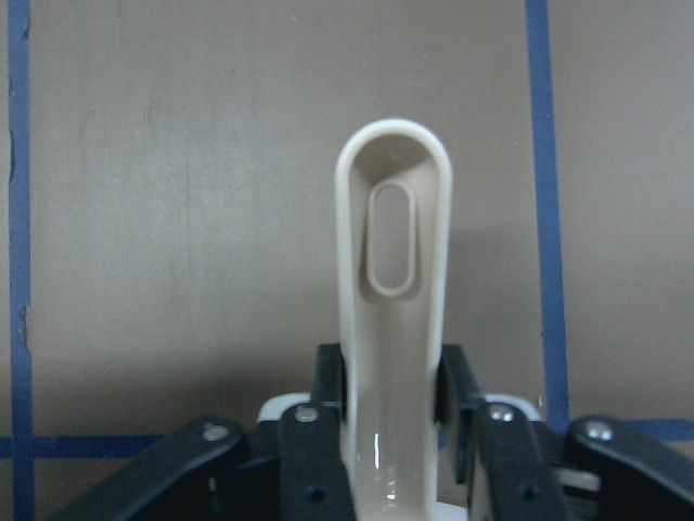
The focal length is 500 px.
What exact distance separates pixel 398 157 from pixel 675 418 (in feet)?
0.563

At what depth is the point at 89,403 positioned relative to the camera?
0.225m

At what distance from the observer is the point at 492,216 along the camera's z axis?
222mm

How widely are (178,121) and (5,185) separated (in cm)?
8.7

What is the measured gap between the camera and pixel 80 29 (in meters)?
0.238

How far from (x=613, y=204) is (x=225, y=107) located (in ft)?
0.590

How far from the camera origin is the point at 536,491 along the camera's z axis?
0.082 m

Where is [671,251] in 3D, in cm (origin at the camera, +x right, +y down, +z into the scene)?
(13.9, -0.3, 21.8)

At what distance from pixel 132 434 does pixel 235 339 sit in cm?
6.2

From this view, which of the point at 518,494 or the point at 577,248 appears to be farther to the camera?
the point at 577,248

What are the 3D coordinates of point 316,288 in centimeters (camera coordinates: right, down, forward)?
(-1.6, 1.3, 22.4)

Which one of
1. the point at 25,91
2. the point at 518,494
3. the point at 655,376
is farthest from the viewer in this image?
the point at 25,91

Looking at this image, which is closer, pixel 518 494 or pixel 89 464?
pixel 518 494

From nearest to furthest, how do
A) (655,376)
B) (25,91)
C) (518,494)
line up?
(518,494)
(655,376)
(25,91)

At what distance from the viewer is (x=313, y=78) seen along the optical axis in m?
0.231

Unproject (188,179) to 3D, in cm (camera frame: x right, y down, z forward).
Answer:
(-7.5, -3.7, 23.0)

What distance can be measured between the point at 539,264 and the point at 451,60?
0.100 m

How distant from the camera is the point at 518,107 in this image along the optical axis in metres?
0.226

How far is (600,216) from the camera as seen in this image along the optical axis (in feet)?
0.723

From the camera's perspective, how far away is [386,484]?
0.165 metres

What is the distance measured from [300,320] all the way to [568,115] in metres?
0.151

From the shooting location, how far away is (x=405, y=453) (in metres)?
0.162
